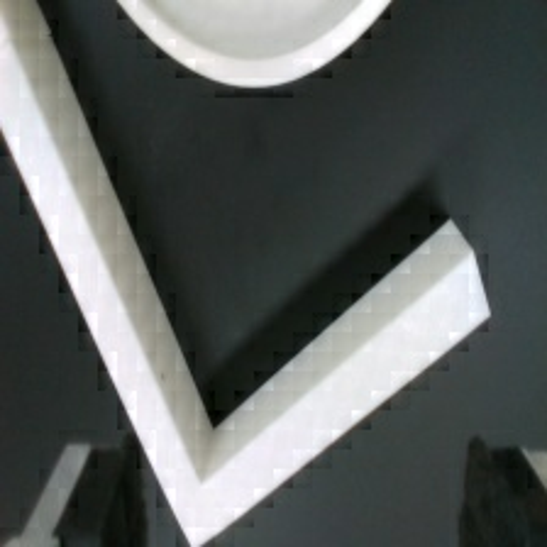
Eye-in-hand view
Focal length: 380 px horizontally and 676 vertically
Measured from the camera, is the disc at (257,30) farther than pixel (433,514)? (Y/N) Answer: N.
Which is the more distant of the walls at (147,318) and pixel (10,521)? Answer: Pixel (10,521).
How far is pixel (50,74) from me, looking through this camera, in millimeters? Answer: Roughly 192 millimeters.
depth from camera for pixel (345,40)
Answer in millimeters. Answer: Roughly 176 millimeters.
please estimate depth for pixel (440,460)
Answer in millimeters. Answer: Roughly 230 millimeters.
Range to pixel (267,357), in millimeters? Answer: Roughly 224 millimeters.
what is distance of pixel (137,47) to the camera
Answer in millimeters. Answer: Roughly 196 millimeters.
